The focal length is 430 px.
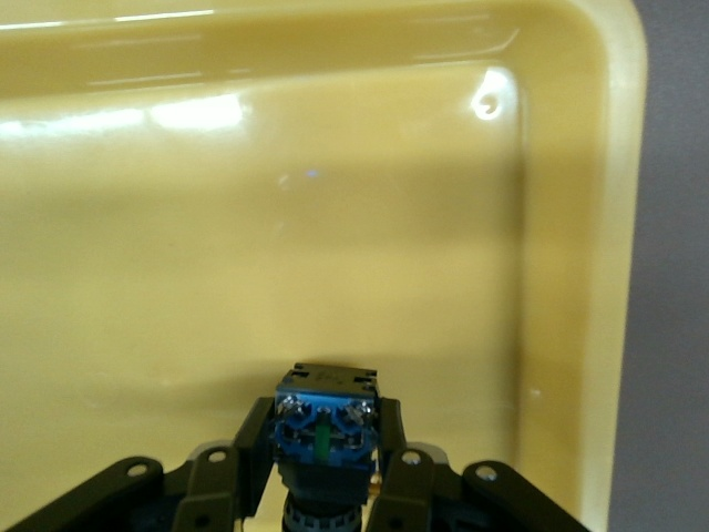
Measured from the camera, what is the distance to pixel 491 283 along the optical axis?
0.553ft

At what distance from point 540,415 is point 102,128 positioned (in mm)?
198

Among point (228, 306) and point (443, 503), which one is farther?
point (228, 306)

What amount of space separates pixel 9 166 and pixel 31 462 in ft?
0.39

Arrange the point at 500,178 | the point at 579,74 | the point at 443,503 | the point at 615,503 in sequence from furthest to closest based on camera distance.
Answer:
1. the point at 615,503
2. the point at 500,178
3. the point at 579,74
4. the point at 443,503

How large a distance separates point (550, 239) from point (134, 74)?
0.15 metres

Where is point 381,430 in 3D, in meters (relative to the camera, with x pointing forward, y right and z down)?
(0.134, 0.008, 0.051)

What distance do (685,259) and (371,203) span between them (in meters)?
0.13

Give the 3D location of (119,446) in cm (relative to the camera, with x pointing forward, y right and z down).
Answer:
(17.7, -9.9, 7.4)

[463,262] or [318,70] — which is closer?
[318,70]

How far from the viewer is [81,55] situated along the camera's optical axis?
0.13 m

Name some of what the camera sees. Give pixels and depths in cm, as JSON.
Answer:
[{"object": "yellow-capped push-button switch", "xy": [324, 426], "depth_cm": 13.9}]

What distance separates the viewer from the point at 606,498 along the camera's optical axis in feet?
0.54

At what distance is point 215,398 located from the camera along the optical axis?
0.17 m

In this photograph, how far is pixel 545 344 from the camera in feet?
0.55

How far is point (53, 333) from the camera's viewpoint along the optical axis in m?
0.16

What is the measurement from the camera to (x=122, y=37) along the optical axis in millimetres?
121

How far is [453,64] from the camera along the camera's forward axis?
0.14 m
